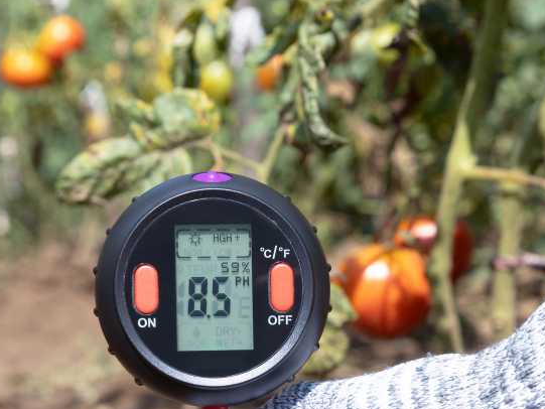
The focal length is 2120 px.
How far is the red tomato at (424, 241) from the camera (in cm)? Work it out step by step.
Opposite edges: (399, 222), (469, 269)
True size ≈ 3.8 cm
Size in the image = √((469 - 399)² + (269 - 222)²) = 84 px
Depth = focal length × true size / size in the image = 2120 × 3.8 / 84 = 95.9 cm
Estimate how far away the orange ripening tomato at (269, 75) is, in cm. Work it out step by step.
Opposite edges: (280, 55), (260, 89)
True size ≈ 2.3 cm
Size in the image = √((280 - 260)² + (89 - 55)²) = 39 px
Depth = focal length × true size / size in the image = 2120 × 2.3 / 39 = 125.0 cm
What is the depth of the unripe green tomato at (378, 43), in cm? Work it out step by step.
Opposite edges: (352, 39), (397, 39)
True size ≈ 2.0 cm
Size in the image = 397 - 352 = 45 px
Depth = focal length × true size / size in the image = 2120 × 2.0 / 45 = 94.2 cm
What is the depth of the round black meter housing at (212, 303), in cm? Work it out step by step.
Opposite edges: (94, 285), (331, 285)
True size ≈ 7.2 cm
Size in the image = 331 - 94 = 237 px
Depth = focal length × true size / size in the image = 2120 × 7.2 / 237 = 64.4 cm
